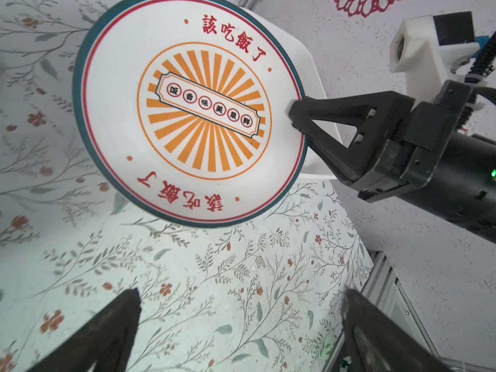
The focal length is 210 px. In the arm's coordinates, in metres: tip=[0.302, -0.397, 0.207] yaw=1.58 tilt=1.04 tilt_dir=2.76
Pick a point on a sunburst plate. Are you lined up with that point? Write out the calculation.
Sunburst plate: at (188, 114)
Spot straight below the gripper: (147, 294)
Offset right in the image ≈ -0.025 m, after correcting for the viewing angle (in raw pixels, the point is right of the landing spot)
Offset up in the image ≈ 0.116 m
Image right, in the arm's axes = (cos(yaw), sin(yaw)) = (cos(1.58), sin(1.58)) = (-0.009, 1.000)
Image up, in the arm's axes = (-sin(yaw), cos(yaw)) = (-1.000, -0.009)
Move = offset right · image right + offset up · image up = -0.025 · (-0.009, 1.000) + 0.116 · (-1.000, -0.009) = (-0.116, -0.026) m
New position = tip + move = (0.302, -0.397) + (-0.116, -0.026) = (0.186, -0.423) m
Distance to move = √((-0.116)² + (-0.026)²) = 0.119 m
Lined up (within 0.02 m)? 0.119 ≥ 0.02, so no
